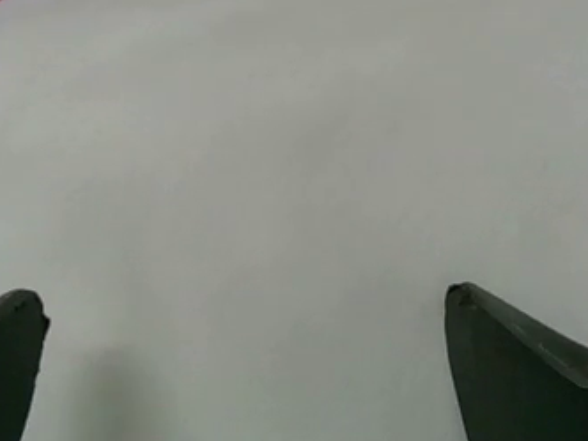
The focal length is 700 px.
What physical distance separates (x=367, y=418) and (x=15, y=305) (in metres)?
0.087

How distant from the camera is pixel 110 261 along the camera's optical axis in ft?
0.661

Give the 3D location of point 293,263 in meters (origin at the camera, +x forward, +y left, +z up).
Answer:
(0.191, 0.001, -0.011)

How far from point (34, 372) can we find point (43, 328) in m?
0.010

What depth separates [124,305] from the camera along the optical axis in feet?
0.643

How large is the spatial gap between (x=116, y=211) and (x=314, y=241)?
6.1 centimetres

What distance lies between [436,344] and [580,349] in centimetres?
7.3

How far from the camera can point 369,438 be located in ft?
0.553

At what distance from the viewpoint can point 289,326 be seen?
0.184 m

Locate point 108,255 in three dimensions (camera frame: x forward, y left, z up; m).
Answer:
(0.202, 0.055, -0.010)

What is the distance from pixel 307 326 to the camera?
18.3 cm

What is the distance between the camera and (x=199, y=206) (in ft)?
0.667

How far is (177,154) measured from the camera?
0.692 ft

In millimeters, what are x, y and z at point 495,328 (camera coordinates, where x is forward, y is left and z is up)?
(119, -34, -18)

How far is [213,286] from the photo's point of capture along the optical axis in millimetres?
193

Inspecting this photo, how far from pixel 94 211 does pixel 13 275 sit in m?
0.031

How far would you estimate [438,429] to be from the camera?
167mm
